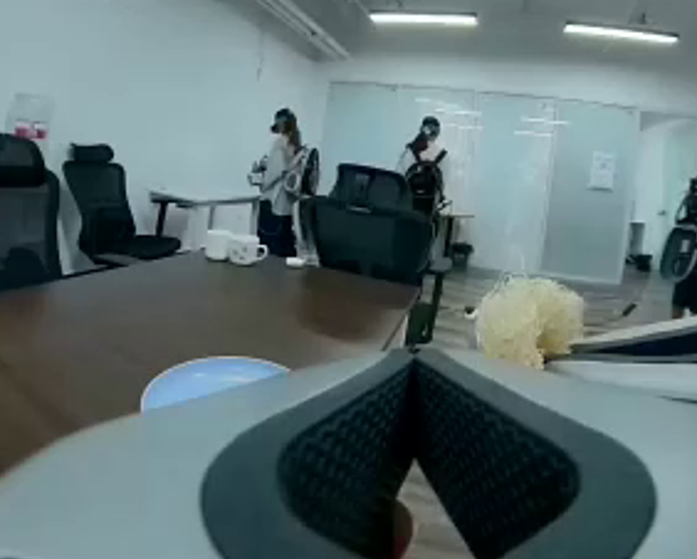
far object point (139,310) vs point (483,119): Point (483,119)
farther one between point (320,75) and point (386,290): Point (320,75)
front-most of point (307,330), point (374,144): Point (307,330)
estimated 3D distance, point (386,290) to point (320,75): 20.3 ft
point (114,85) z distance from camera: 9.5 ft
Euclidean distance point (483,119) to point (374,144): 6.3 ft
